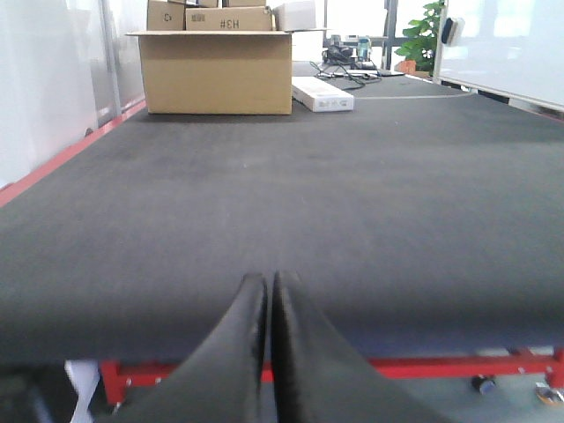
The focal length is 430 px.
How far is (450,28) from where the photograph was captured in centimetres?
197.6

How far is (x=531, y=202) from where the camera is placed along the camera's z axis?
2.240 ft

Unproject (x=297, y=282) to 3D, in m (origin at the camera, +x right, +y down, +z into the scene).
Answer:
(0.006, 0.022, 0.106)

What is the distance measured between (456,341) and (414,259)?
100 millimetres

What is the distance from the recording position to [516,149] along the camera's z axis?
973mm

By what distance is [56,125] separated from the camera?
3.331 feet

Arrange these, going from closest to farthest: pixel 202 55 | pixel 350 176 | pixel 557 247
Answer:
1. pixel 557 247
2. pixel 350 176
3. pixel 202 55

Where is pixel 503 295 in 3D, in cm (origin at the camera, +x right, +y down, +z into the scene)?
(25.0, 11.2, 47.1)

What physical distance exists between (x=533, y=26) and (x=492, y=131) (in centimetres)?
57.5

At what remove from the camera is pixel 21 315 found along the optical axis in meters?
0.451

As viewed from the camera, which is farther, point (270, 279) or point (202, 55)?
point (202, 55)

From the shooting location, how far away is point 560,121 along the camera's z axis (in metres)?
1.255

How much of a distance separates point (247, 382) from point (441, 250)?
0.518 meters

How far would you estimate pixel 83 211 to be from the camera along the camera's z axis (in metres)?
0.662

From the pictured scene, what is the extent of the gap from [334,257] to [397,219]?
14.7cm

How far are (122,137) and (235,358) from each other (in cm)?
110.3

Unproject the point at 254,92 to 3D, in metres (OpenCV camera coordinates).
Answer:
(-0.053, -0.308, 1.353)

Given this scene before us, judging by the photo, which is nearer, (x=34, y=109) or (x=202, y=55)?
(x=34, y=109)

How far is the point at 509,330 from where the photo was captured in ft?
1.499

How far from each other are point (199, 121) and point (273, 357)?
48.20 inches

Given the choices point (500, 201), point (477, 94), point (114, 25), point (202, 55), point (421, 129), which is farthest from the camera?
point (477, 94)

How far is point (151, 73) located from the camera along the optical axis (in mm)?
1335

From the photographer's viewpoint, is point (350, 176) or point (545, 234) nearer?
point (545, 234)
